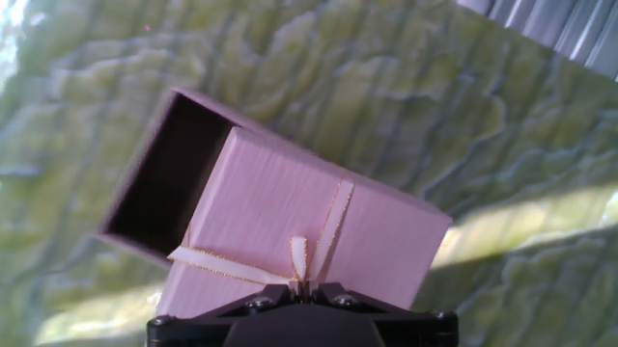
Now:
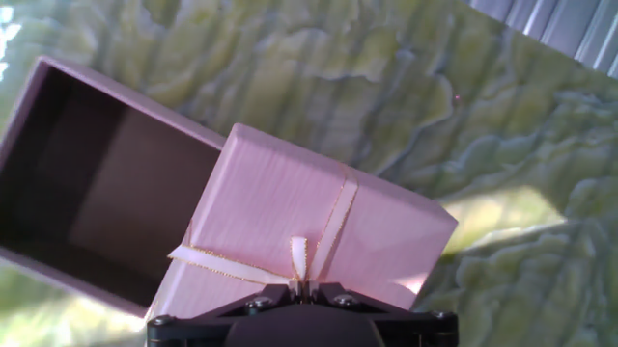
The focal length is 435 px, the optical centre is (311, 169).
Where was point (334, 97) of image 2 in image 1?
[401, 115]
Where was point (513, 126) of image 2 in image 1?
[558, 141]
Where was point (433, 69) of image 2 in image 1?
[489, 90]
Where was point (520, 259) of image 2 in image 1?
[561, 259]
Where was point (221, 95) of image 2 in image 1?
[305, 113]
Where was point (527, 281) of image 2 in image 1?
[566, 278]
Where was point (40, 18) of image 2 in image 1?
[157, 49]
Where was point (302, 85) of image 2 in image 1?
[374, 104]
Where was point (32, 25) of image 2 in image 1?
[151, 55]
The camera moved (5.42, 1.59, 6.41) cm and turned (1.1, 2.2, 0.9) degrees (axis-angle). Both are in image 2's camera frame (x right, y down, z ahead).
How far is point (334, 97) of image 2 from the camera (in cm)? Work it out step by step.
Same point in image 1: (401, 115)
Lens distortion: small
Without the rotation = (401, 115) rotated by (-1.1, -2.2, -0.9) degrees = (383, 123)
Shift in x = 383 - 334 = 49 px
Pixels from centre = 383 - 311 = 72 px
Depth = (focal length * move right - pixels from centre * move ahead) / shift = (435 * 5.42 - 72 * 6.41) / 49 = (2357.7 - 461.52) / 49 = 1896.18 / 49 = 38.7 cm
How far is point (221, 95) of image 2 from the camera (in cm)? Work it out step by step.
Same point in image 1: (305, 113)
Lens distortion: small
Without the rotation = (305, 113) rotated by (-1.1, -2.2, -0.9) degrees = (287, 122)
Shift in x = 287 - 221 = 66 px
Pixels from centre = 287 - 311 = -24 px
Depth = (focal length * move right - pixels from centre * move ahead) / shift = (435 * 5.42 - (-24) * 6.41) / 66 = (2357.7 - (-153.84)) / 66 = 2511.54 / 66 = 38.1 cm
